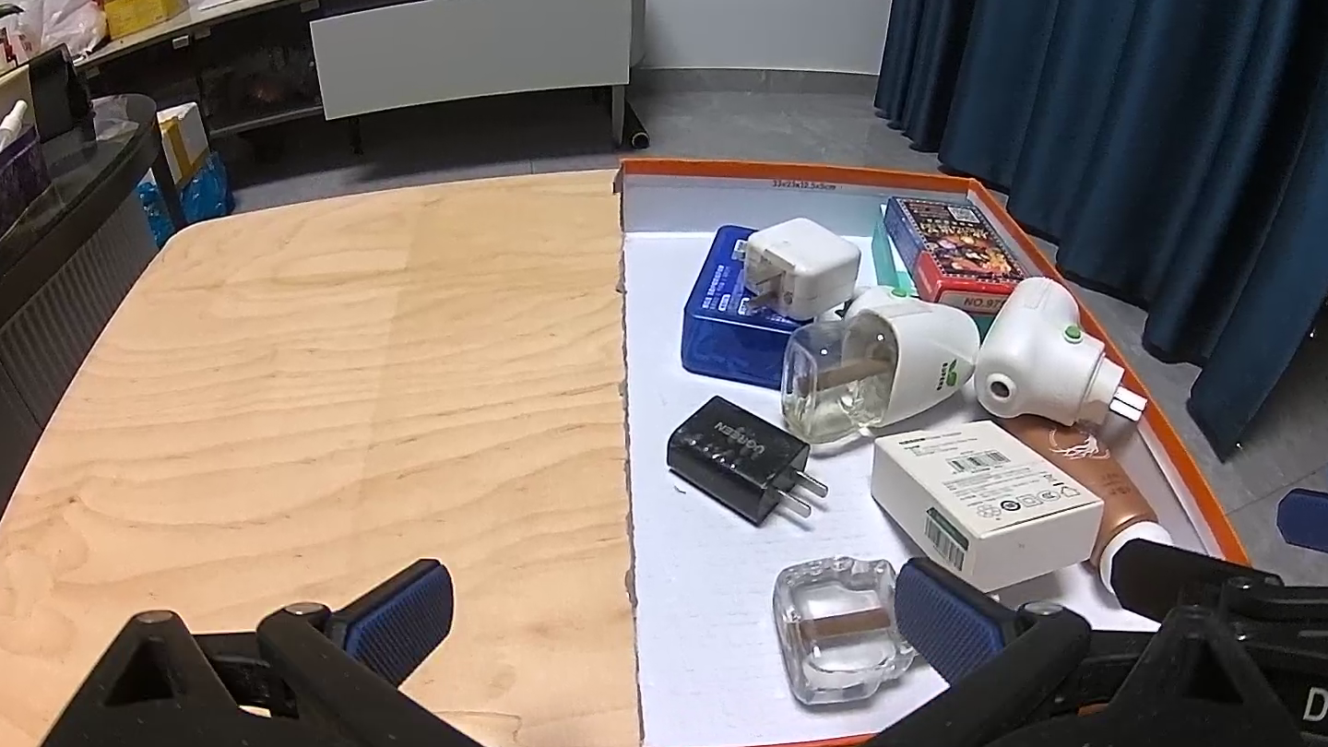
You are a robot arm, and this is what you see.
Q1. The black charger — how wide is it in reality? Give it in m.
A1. 0.051 m

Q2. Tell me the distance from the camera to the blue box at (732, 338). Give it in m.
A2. 0.307 m

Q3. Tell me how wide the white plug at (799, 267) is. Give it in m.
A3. 0.054 m

